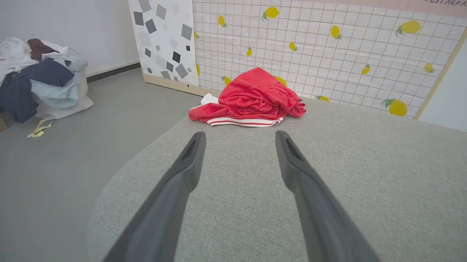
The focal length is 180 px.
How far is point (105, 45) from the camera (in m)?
1.49
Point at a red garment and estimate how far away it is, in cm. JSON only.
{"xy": [257, 100], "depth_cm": 35.3}
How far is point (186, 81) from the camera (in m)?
1.30
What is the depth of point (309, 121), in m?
0.39
